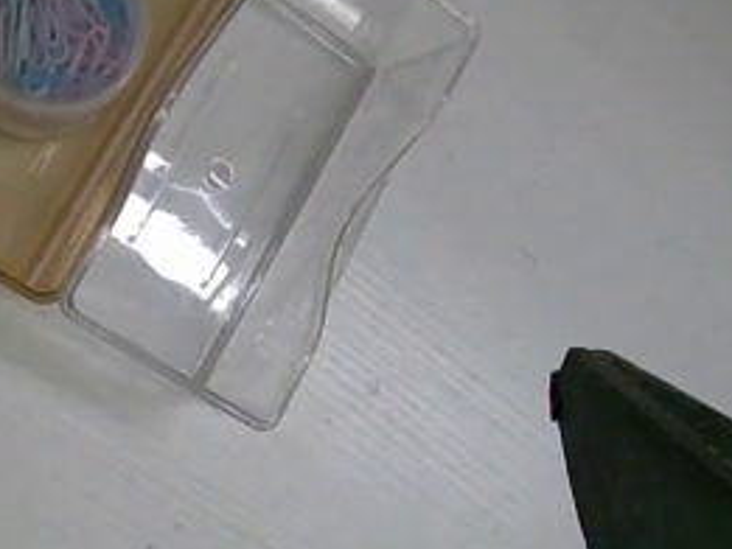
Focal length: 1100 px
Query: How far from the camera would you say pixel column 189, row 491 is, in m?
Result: roughly 0.394 m
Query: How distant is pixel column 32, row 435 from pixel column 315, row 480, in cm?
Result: roughly 10.7 cm
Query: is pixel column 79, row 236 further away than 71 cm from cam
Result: no
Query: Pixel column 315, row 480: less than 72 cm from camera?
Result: yes
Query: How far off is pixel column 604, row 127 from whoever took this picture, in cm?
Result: roughly 47.9 cm
